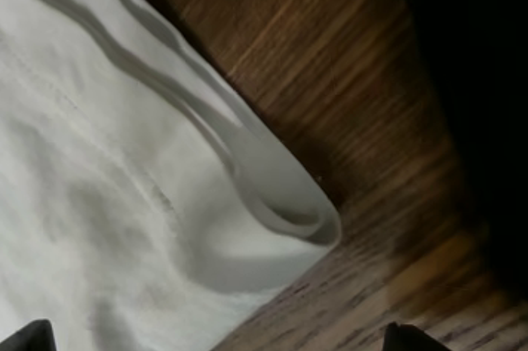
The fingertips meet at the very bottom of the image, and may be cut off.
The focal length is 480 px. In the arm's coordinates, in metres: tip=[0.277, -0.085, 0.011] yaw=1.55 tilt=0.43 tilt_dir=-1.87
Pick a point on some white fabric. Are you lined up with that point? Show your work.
White fabric: at (45, 178)
Spot straight below the gripper: (264, 292)
Offset right in the picture: about -0.067 m
Offset up in the picture: about 0.018 m
Picture right, in the arm's axes = (cos(yaw), sin(yaw)) = (cos(1.55), sin(1.55)) = (0.021, 1.000)
Picture up, in the arm's axes = (-sin(yaw), cos(yaw)) = (-1.000, 0.021)
Move = offset right * picture right + offset up * picture up = -0.067 * (0.021, 1.000) + 0.018 * (-1.000, 0.021) = (-0.019, -0.067) m
Goal = tip + move = (0.277, -0.085) + (-0.019, -0.067) = (0.258, -0.152) m
Distance to move = sqrt((-0.019)^2 + (-0.067)^2) = 0.070 m
Lined up (within 0.02 m)? 0.070 >= 0.02, so no
